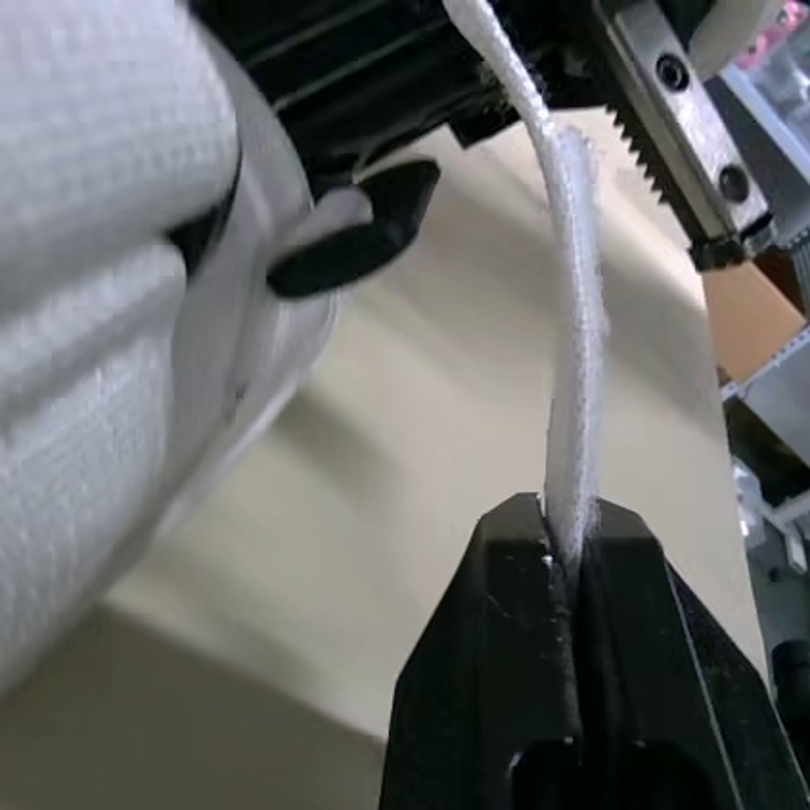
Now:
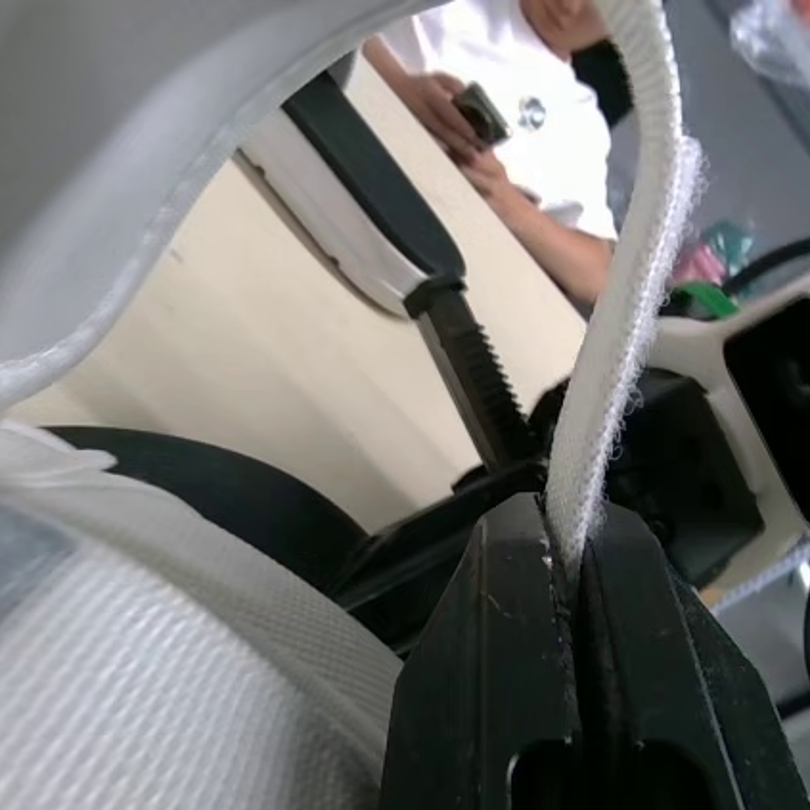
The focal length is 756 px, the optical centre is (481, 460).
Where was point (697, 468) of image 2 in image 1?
out of view
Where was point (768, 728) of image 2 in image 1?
on the gripper
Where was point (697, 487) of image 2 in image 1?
out of view
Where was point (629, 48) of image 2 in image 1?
out of view
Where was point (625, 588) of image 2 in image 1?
on the gripper
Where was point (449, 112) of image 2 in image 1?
out of view
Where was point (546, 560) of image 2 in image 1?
on the gripper
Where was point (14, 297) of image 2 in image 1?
out of view
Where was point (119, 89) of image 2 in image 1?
out of view
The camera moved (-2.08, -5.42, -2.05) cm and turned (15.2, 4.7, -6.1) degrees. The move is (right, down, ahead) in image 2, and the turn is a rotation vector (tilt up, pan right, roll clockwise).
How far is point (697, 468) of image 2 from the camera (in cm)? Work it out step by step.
Match in image 1: out of view, so can't triangulate
Depth ≈ 14.1 cm
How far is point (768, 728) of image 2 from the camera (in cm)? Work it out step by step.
Match in image 1: it moves with the camera, so can't triangulate
Depth ≈ 6.2 cm
